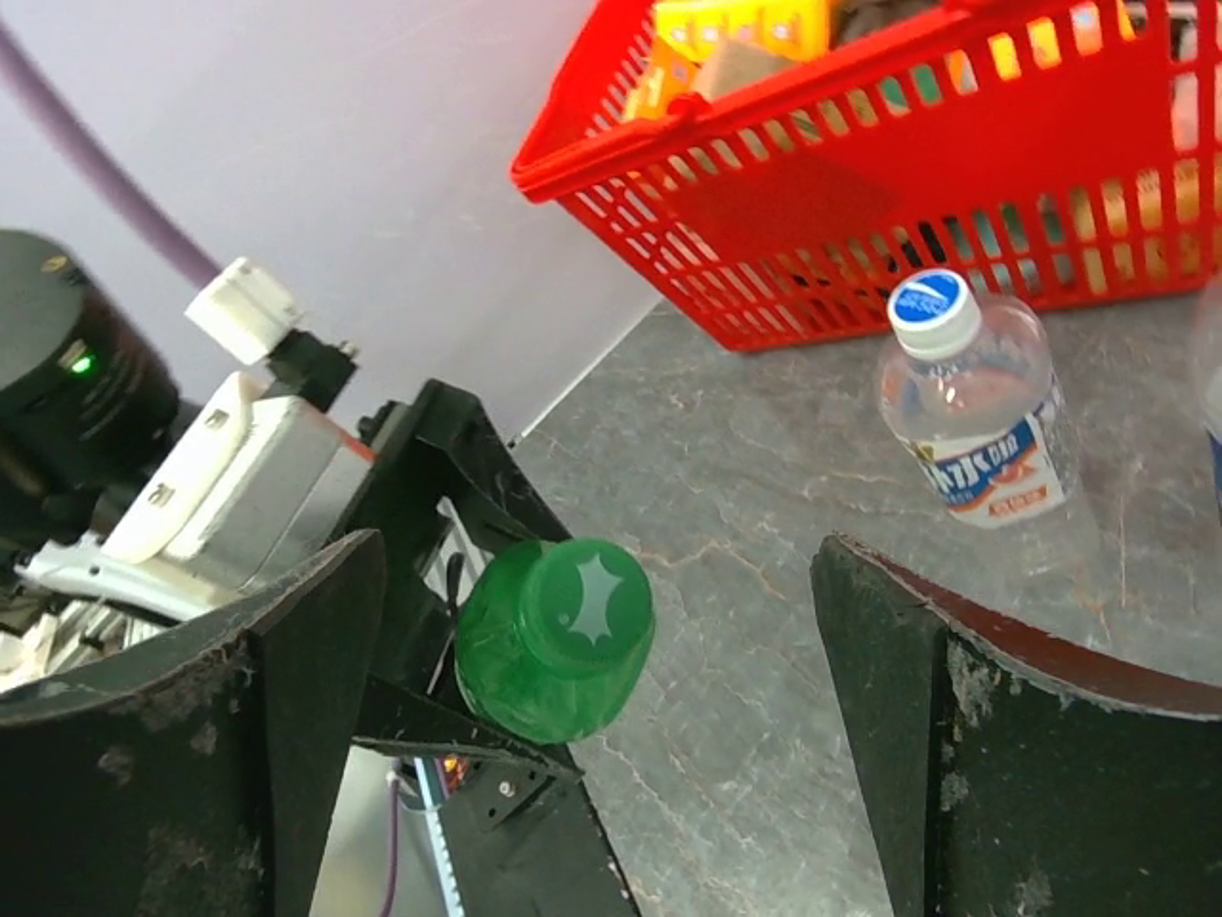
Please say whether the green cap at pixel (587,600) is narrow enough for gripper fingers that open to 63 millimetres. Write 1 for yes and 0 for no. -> 1
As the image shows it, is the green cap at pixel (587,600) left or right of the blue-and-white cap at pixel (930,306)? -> left
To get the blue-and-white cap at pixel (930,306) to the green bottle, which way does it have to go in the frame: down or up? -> down
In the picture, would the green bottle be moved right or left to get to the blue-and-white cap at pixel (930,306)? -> right
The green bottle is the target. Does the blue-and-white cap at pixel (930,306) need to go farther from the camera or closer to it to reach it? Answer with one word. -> closer
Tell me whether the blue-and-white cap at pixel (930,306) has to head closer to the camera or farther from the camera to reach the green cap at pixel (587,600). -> closer
